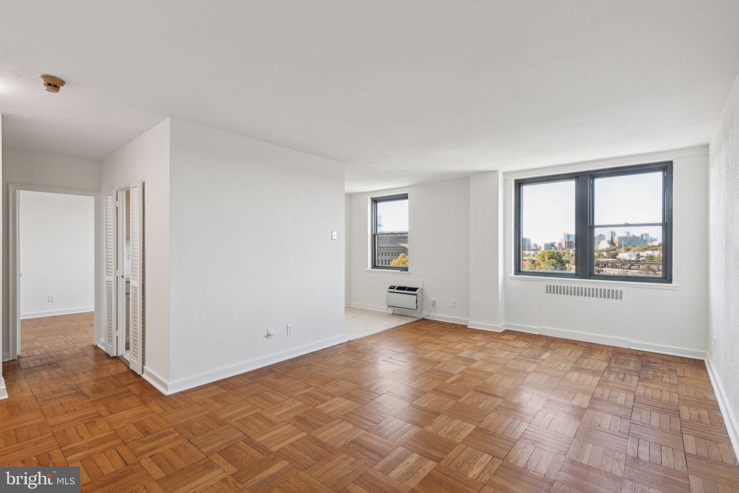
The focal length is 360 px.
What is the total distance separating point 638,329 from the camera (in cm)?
461

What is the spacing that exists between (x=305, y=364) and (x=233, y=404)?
42.3 inches

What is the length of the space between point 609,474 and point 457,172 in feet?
14.3

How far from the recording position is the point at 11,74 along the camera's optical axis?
2352 millimetres

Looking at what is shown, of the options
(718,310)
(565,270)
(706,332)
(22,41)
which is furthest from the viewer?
(565,270)

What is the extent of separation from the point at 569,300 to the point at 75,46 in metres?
5.78

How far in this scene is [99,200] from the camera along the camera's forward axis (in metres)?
4.74

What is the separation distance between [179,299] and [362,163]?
2.87 meters

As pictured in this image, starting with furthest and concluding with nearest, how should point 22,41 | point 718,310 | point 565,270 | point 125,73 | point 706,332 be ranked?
1. point 565,270
2. point 706,332
3. point 718,310
4. point 125,73
5. point 22,41

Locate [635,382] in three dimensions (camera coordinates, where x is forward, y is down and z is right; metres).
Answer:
(3.52, 1.33, 2.60)

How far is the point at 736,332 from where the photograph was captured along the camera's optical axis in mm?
2498

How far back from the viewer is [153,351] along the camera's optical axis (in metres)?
3.44

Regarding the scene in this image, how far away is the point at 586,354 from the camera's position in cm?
441

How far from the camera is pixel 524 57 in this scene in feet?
7.15

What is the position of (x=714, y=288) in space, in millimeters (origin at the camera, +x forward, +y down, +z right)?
(3578, 420, 3432)

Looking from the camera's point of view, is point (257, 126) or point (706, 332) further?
point (706, 332)

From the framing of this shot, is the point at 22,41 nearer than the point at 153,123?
Yes

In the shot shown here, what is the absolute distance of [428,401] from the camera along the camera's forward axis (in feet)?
10.1

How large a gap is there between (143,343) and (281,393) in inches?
62.1

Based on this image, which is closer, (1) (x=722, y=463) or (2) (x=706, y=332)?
(1) (x=722, y=463)

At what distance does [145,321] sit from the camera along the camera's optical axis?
3.60 metres

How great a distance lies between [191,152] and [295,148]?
3.97 ft

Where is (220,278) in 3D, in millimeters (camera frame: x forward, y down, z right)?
(3547, 313, -1467)
